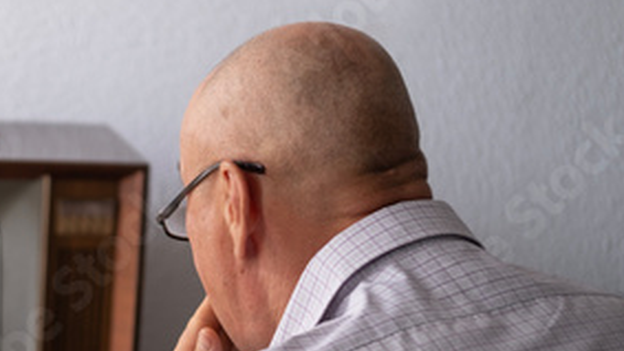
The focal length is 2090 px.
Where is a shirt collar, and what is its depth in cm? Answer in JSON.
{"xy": [362, 254], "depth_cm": 187.0}
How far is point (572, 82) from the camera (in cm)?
290.7
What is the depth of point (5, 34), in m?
2.78
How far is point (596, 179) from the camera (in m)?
2.96
